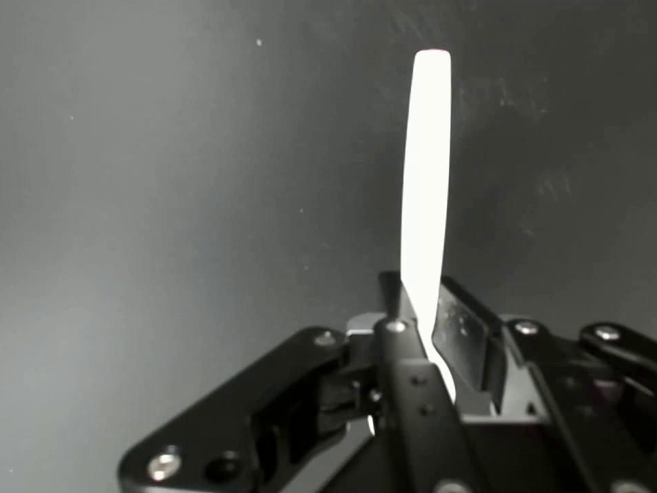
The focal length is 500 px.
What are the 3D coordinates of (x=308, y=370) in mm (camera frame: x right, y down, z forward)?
(-4, 27, 108)

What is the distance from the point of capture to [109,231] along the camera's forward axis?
215 millimetres

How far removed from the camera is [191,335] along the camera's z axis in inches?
9.68

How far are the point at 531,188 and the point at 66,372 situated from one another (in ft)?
0.791

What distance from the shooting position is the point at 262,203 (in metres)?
0.207

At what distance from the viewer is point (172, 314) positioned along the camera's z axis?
23.9 cm

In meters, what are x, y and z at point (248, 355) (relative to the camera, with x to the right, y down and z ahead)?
(-0.040, 0.055, 0.252)

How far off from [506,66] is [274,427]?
0.147 meters

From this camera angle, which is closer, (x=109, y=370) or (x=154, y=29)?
(x=154, y=29)

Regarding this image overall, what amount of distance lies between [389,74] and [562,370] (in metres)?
0.120

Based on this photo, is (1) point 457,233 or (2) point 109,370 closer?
(1) point 457,233

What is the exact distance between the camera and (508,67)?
17.8cm

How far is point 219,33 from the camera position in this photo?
0.173 metres

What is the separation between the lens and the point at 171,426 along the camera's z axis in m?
0.092

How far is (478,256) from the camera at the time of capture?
220 millimetres

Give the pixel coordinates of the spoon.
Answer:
(428, 171)

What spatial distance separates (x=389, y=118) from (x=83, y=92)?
112mm

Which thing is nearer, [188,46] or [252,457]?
[252,457]
